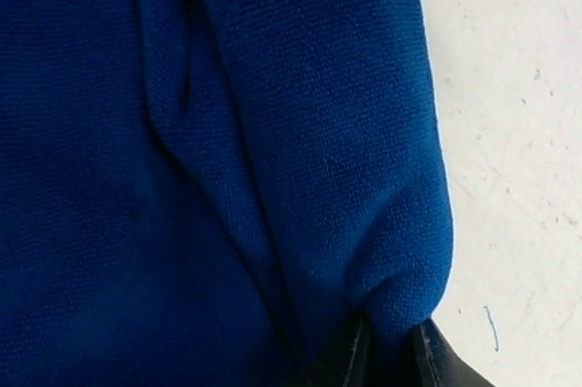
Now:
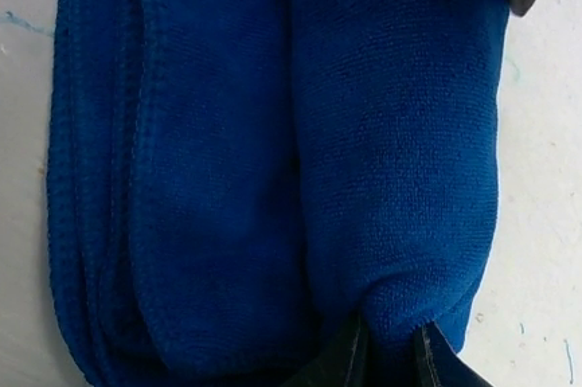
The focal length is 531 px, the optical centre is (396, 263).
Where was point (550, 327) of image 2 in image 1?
[465, 296]
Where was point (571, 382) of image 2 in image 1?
[497, 349]
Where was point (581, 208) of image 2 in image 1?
[492, 151]
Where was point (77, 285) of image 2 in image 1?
out of view
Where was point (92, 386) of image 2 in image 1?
out of view
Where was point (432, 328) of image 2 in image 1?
on the gripper
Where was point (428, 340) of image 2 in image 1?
on the gripper
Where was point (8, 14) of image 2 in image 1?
out of view
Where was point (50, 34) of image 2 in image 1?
out of view
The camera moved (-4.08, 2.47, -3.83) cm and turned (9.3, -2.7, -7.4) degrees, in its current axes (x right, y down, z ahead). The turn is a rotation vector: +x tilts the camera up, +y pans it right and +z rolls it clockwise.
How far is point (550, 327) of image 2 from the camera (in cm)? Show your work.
Same point in image 1: (465, 296)
Lens distortion: small
Corrected for the turn = (465, 296) rotated by (-9.3, 2.7, 7.4) degrees = (482, 395)
Disparity in x = 482 − 550 = -68 px
Pixels from centre = 482 − 396 = 86 px
Depth = (focal length × move right − pixels from centre × move ahead) / disparity = (531 × (-4.08) − 86 × (-3.83)) / (-68) = (-2166.48 − (-329.38)) / (-68) = -1837.1 / (-68) = 27.0 cm
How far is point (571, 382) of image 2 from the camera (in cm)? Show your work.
Same point in image 1: (497, 349)
Lens distortion: small
Corrected for the turn = (497, 349) rotated by (-9.3, 2.7, 7.4) degrees = (510, 457)
Disparity in y = 457 − 382 = 75 px
Pixels from centre = 457 − 263 = 194 px
Depth = (focal length × move down − pixels from centre × move ahead) / disparity = (531 × 2.47 − 194 × (-3.83)) / 75 = (1311.57 − (-743.02)) / 75 = 2054.59 / 75 = 27.4 cm
